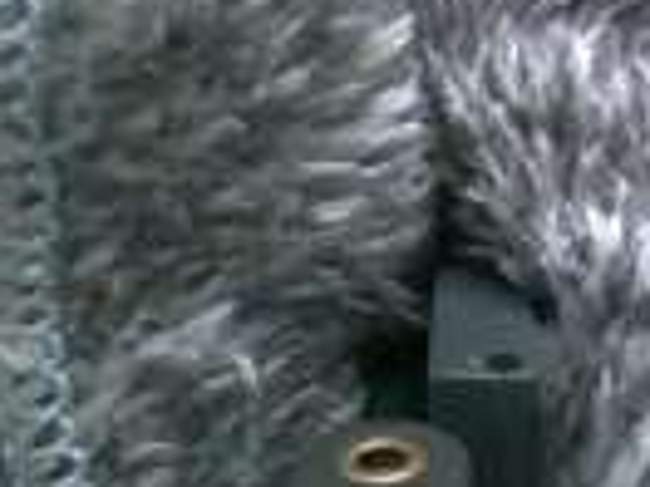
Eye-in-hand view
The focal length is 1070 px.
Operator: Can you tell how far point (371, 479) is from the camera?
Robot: I'd say 0.071 m.
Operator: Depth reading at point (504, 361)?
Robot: It's 0.079 m away.
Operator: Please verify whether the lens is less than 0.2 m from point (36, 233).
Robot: Yes
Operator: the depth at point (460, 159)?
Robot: Estimated at 0.091 m.
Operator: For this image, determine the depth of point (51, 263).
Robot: Around 0.087 m.
